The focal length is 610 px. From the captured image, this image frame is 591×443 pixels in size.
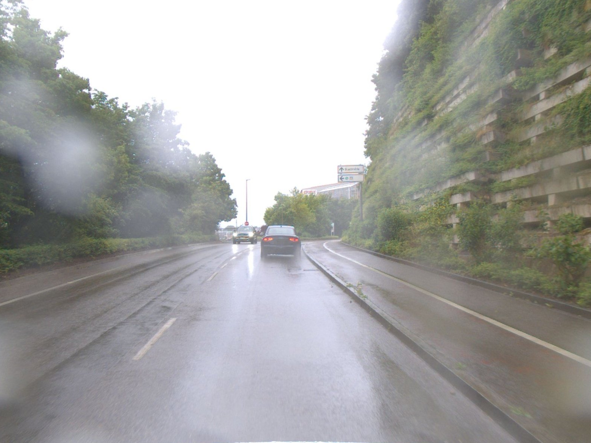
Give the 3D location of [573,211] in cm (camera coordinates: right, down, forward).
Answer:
(588, -20, 1298)

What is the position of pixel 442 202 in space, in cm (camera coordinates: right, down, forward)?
(489, -62, 2039)

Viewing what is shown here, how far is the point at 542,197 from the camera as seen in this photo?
15.0 meters

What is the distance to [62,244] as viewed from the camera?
68.2 feet

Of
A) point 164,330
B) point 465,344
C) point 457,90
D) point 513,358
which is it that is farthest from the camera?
point 457,90

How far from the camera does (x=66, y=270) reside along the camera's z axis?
17216 millimetres

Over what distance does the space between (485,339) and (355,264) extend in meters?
12.4

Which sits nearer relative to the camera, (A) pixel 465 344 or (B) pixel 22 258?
(A) pixel 465 344

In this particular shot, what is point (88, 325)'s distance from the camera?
350 inches

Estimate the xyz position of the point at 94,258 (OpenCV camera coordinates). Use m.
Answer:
(-7.15, 1.26, 21.31)

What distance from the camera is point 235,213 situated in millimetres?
65107

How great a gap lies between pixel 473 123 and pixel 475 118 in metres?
0.16

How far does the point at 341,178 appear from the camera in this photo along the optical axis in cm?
3430

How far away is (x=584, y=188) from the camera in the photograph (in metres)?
12.8

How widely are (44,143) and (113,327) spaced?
1285 centimetres

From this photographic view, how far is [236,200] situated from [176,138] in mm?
25168

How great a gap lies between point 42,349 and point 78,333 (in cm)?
99

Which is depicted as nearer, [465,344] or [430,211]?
[465,344]

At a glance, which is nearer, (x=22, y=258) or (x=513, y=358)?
(x=513, y=358)

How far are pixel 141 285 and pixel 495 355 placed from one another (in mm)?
9356

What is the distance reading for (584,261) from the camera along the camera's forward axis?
9.70 m

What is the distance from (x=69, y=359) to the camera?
6.68 meters

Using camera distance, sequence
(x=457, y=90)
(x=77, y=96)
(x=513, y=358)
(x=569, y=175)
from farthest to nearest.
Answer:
(x=457, y=90) > (x=77, y=96) > (x=569, y=175) > (x=513, y=358)
